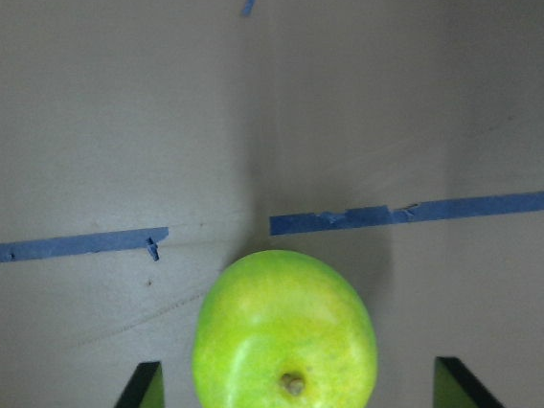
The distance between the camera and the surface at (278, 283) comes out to 17.4 centimeters.
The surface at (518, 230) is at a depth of 22.6 centimeters.
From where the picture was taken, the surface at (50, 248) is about 22.0 centimeters away.
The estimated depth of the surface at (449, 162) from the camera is 21.7 centimeters.
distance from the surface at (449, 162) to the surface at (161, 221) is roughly 14.3 centimeters
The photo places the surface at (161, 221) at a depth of 21.9 centimeters.
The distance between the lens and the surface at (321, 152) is 21.4 centimeters.
